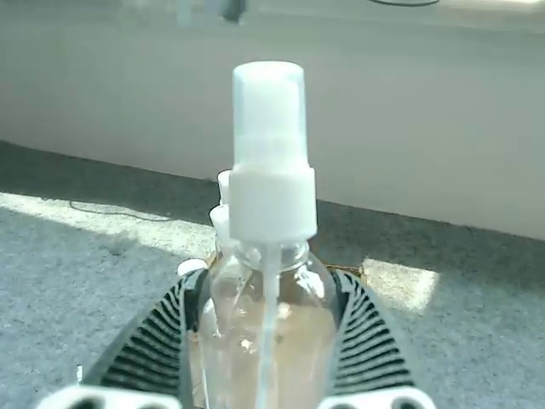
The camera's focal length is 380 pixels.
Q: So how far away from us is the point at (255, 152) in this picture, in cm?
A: 9.6 cm.
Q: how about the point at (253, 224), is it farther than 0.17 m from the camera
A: No.
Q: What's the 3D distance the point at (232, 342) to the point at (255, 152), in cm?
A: 5.0 cm.
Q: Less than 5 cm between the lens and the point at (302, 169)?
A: No.
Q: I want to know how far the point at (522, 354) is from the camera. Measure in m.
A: 0.341 m.
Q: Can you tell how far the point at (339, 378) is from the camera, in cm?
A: 8.2 cm.
